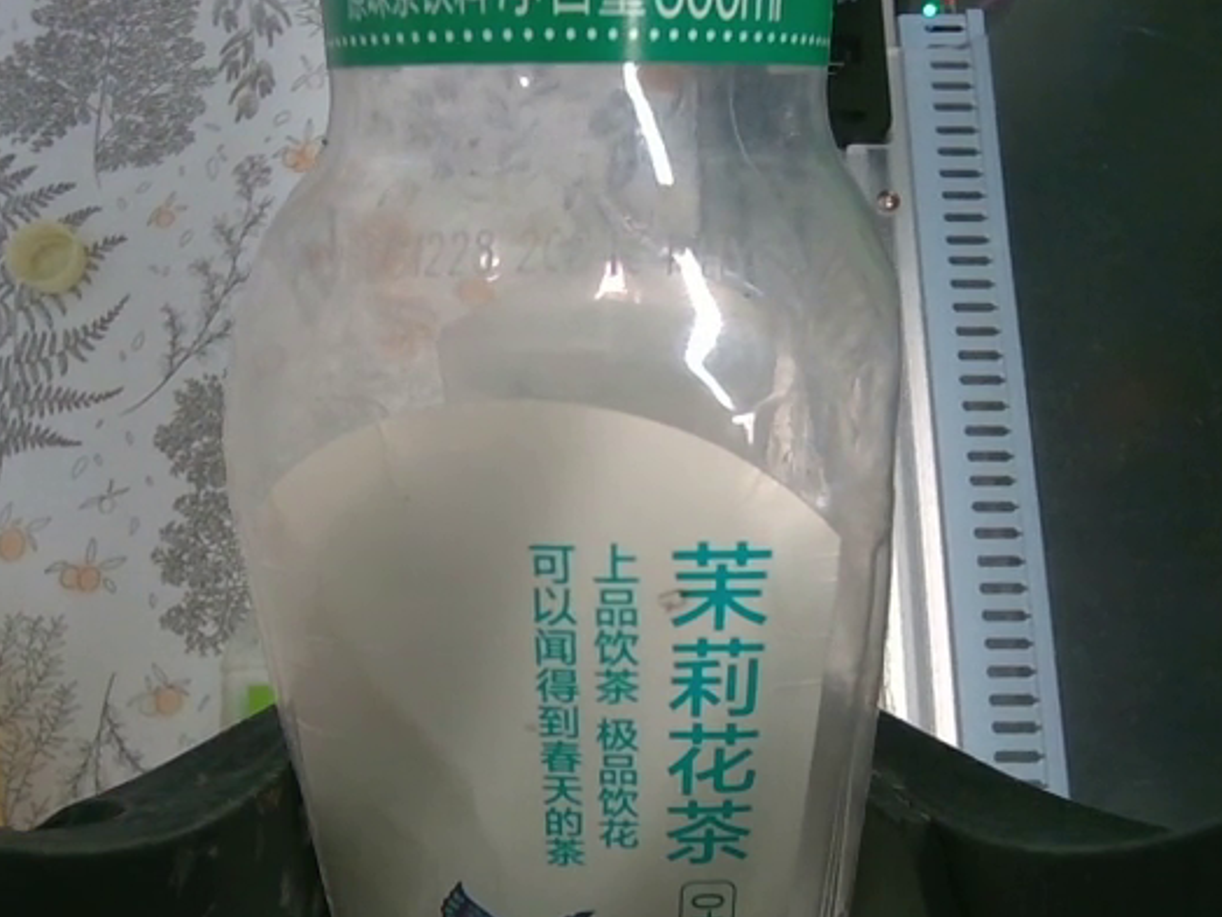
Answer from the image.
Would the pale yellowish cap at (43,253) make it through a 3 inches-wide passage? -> Yes
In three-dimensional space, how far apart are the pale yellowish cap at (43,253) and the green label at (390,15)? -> About 16.3 inches
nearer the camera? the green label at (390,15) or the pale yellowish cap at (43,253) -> The green label
